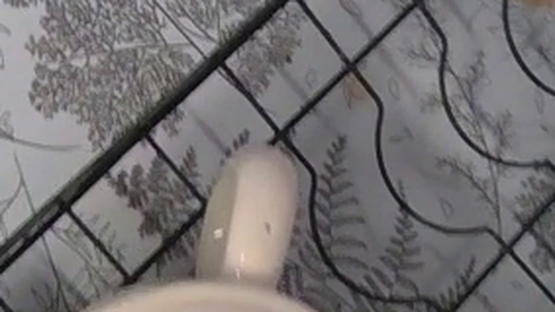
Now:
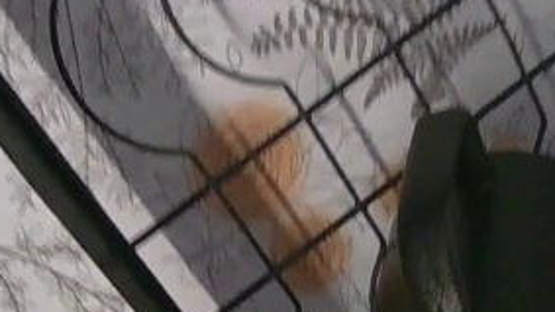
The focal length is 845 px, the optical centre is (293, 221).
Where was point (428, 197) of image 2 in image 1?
out of view
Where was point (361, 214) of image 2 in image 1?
out of view
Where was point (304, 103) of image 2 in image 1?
out of view
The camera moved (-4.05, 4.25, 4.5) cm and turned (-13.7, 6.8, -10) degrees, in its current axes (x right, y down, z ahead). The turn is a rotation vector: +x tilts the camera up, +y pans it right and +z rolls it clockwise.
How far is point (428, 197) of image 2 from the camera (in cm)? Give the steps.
Same point in image 1: out of view, so can't triangulate
Depth by eye ≈ 21.1 cm
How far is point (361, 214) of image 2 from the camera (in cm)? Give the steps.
Same point in image 1: out of view, so can't triangulate
Depth by eye ≈ 30.3 cm
